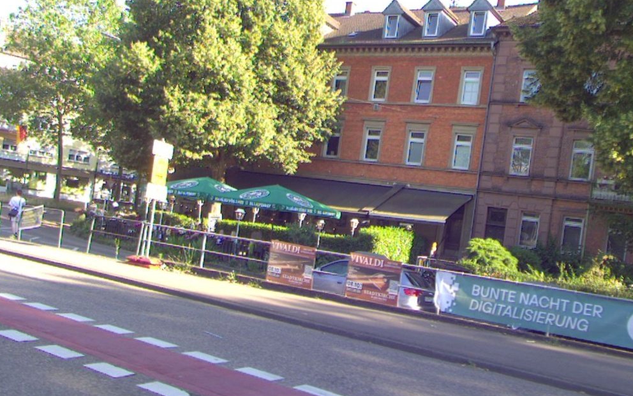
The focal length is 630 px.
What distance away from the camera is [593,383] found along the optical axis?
24.6 feet

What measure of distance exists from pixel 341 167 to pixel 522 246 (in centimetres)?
1186

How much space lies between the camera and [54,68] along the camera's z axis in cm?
4720

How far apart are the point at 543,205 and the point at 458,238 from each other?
5234 millimetres

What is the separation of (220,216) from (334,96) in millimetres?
9269

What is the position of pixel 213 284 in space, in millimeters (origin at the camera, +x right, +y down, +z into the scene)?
(-2136, 1745, 13232)

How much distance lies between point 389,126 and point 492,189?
23.6 feet

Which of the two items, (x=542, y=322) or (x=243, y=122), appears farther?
(x=243, y=122)

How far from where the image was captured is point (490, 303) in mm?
10851

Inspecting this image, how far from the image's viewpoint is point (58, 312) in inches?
325

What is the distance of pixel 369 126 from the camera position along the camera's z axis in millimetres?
37275

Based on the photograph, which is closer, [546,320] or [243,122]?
[546,320]

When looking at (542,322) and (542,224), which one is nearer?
(542,322)

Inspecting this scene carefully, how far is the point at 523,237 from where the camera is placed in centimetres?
3465

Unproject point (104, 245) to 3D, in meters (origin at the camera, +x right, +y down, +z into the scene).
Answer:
(-9.17, 2.02, 28.00)

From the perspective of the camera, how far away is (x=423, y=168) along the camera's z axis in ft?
115

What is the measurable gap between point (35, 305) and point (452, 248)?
28.4 m

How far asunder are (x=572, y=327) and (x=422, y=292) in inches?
170

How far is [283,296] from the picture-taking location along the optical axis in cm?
1263

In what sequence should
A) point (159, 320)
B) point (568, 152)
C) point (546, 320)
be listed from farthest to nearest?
point (568, 152) → point (546, 320) → point (159, 320)

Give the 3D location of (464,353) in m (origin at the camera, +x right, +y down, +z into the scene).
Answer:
(2.05, 2.06, 8.50)

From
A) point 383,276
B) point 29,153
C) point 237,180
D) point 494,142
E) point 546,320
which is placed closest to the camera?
point 546,320

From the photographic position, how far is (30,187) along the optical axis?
6945 centimetres
